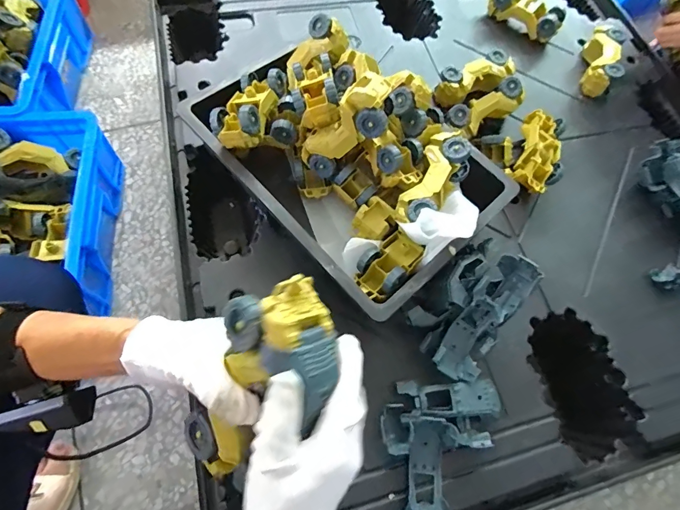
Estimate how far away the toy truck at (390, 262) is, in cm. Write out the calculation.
Edges: (411, 239), (368, 296)
True size ≈ 10.0 cm
Size in pixels = sqrt((411 - 368)^2 + (296 - 239)^2) = 71 px
Focal length ≈ 380 px
Depth = focal length * true size / size in pixels = 380 * 10.0 / 71 = 53.5 cm
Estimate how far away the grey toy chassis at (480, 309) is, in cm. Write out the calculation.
Edges: (519, 254), (442, 372)
True size ≈ 19.4 cm
Size in pixels = sqrt((519 - 442)^2 + (372 - 254)^2) = 141 px
Depth = focal length * true size / size in pixels = 380 * 19.4 / 141 = 52.3 cm
